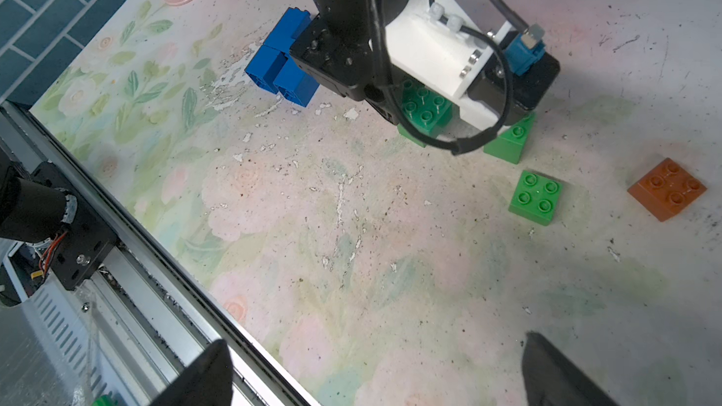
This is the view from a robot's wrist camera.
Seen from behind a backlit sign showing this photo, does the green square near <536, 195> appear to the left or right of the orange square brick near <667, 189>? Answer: Right.
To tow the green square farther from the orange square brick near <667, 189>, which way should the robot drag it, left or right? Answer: Left.
